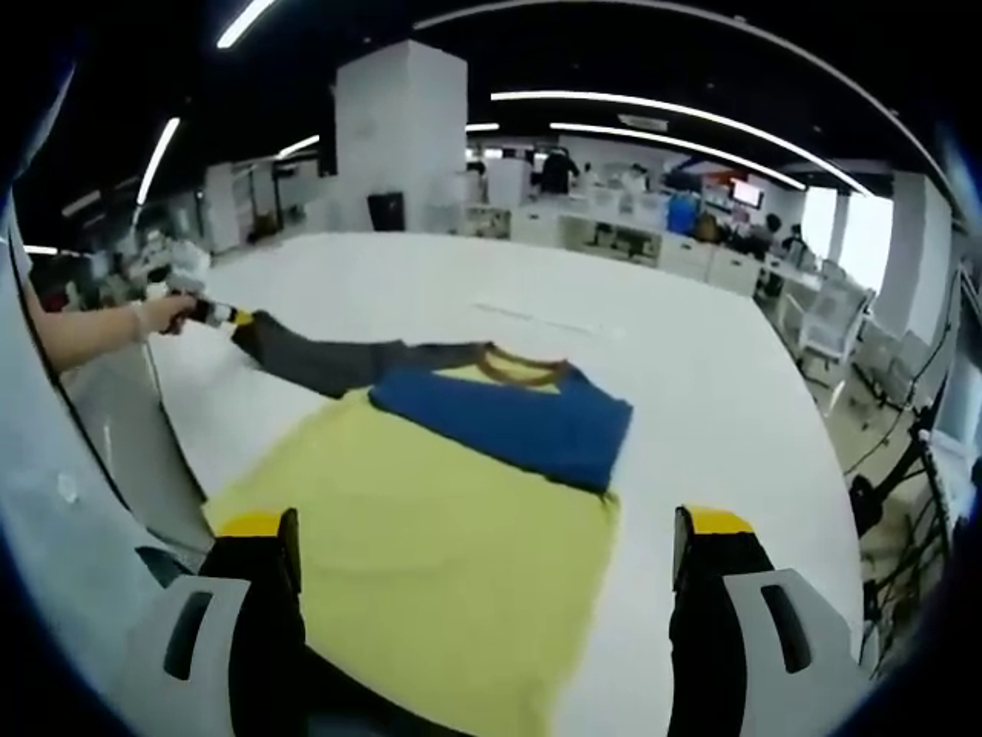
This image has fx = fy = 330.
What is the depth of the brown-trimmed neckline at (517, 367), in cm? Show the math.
Physical size ≈ 12.4 cm
Edge pixels: (477, 357), (560, 378)
Size in the image = √((560 - 477)² + (378 - 357)²) = 86 px
Distance from the camera = focal length · physical size / size in the image = 330 · 12.4 / 86 = 47.6 cm
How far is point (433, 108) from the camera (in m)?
2.405
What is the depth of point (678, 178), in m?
4.612
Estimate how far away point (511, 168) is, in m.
2.225
